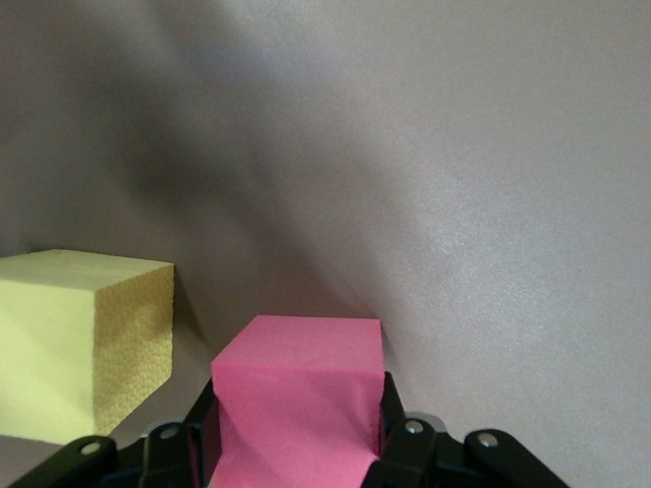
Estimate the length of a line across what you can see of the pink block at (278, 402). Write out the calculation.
True size: about 5.5 cm
Opposite edges: (220, 402), (379, 402)
Size in the image = 379 - 220 = 159 px
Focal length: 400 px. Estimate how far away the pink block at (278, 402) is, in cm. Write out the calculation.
Depth = focal length * true size / size in the image = 400 * 5.5 / 159 = 13.8 cm
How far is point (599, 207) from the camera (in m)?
0.17
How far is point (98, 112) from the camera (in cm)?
18.5
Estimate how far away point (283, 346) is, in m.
0.15
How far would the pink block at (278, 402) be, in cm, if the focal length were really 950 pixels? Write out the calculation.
Depth = focal length * true size / size in the image = 950 * 5.5 / 159 = 32.9 cm
